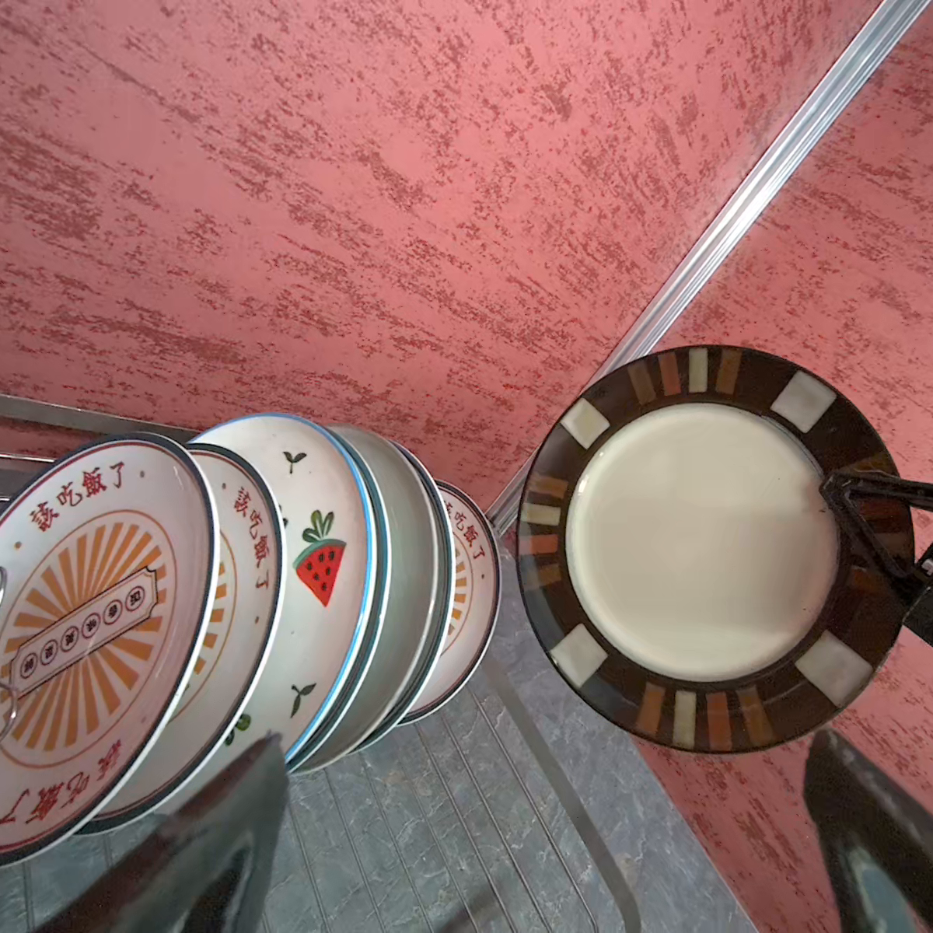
My fingers vs the watermelon-printed white plate near (321, 557): how far apart, left to right (cm)?
12.5 cm to the left
my fingertips and the orange-sunburst white plate near (74, 639): how far apart (cm)?
27.6 cm
How far laterally do the gripper fingers have to travel to be aligned with the round brown-rimmed beige plate near (693, 550) (cm)?
9.0 cm to the right
Along the direction of approach, how far does the round brown-rimmed beige plate near (693, 550) lie ahead of the tips (cm)?
20.0 cm
